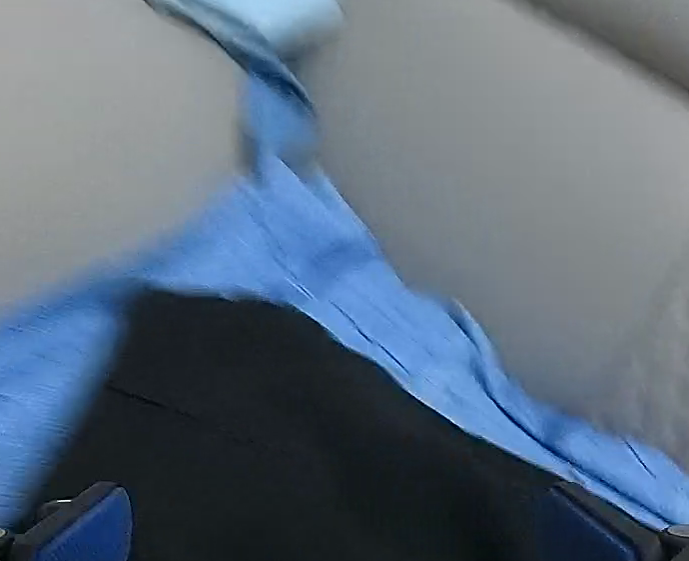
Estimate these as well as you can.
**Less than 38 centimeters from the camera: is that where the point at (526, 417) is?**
No.

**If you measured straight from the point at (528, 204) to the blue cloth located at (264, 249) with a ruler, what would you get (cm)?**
18.0 centimeters.

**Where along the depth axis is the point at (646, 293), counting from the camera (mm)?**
477 millimeters.

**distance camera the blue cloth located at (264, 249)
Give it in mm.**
463 millimeters.

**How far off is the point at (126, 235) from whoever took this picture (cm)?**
38.5 centimeters.

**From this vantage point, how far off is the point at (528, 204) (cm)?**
49.8 centimeters.

